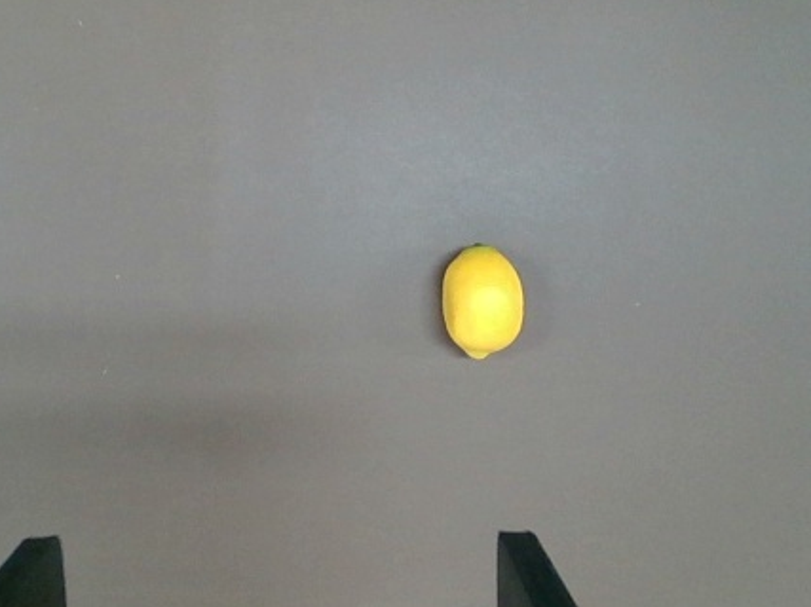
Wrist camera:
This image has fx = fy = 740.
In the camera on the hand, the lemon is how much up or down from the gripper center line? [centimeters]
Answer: 0.8 cm up
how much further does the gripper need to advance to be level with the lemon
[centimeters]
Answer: ~40.1 cm
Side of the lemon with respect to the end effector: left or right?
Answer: right
